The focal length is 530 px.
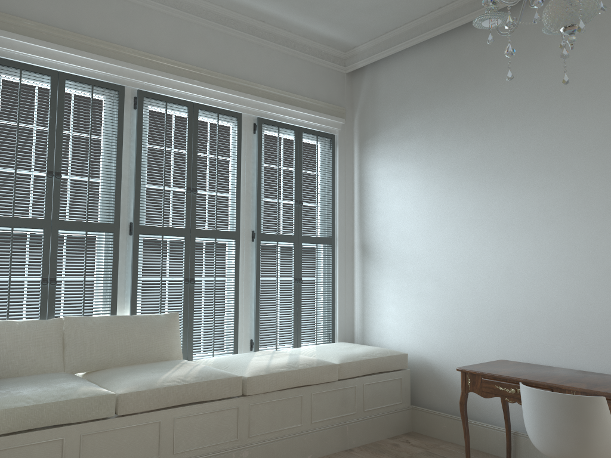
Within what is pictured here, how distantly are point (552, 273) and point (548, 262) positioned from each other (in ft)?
0.26

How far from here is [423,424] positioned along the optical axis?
13.6 ft

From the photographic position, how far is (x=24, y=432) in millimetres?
2516

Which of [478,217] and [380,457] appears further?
[478,217]

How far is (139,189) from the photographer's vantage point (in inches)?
146

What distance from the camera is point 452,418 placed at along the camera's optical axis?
12.9 ft

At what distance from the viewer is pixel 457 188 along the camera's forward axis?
413 cm

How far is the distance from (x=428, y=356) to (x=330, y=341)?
910mm

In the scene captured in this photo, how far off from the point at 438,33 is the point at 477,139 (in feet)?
3.14

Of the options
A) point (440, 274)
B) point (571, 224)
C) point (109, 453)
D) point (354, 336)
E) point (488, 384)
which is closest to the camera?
point (109, 453)

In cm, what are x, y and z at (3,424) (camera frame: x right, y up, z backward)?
(-139, -90, -244)

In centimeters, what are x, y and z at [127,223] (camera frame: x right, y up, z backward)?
(-124, 4, -369)

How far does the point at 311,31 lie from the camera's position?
4.59 meters

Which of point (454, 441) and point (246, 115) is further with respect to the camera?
point (246, 115)

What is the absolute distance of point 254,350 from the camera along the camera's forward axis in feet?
13.9

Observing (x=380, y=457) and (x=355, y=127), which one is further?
(x=355, y=127)

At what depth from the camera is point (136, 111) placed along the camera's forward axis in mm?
3782

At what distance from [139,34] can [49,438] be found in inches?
107

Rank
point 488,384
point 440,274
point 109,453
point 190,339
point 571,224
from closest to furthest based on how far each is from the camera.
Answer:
point 109,453, point 488,384, point 571,224, point 190,339, point 440,274

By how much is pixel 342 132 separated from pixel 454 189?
1343 millimetres

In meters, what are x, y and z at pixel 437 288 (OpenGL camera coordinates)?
(1.05, -0.48, -4.22)

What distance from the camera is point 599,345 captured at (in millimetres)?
3261

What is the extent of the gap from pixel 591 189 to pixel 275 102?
2501 mm
